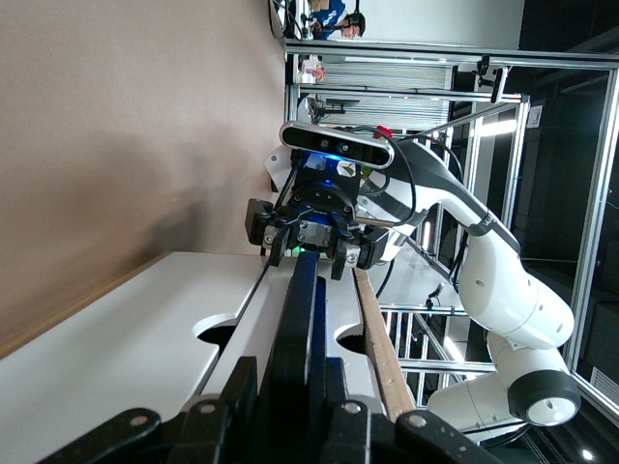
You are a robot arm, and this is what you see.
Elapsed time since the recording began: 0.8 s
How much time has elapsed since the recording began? 0.8 s
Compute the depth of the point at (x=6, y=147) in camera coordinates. Close to 19.4 centimetres.
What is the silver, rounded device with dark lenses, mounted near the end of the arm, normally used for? It is normally used to capture images of the surroundings.
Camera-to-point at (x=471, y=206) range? It's roughly 56.3 centimetres from the lens.
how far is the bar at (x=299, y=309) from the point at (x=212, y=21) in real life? Around 50.1 centimetres, point to point.
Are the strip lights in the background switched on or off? Switched on
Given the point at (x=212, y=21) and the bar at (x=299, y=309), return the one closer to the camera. That's the bar at (x=299, y=309).
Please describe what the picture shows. The picture, turned on its side, shows a white robotic arm with a black gripper and a camera beside white panels with rounded cut-outs, with a metal frame and a person in the background.
